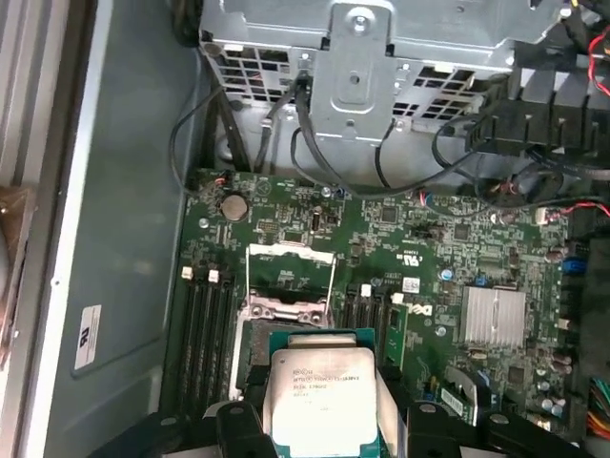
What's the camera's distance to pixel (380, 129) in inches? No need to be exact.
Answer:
approx. 9 inches
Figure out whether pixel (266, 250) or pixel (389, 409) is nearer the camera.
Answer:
pixel (389, 409)
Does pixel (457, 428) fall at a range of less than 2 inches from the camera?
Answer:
no
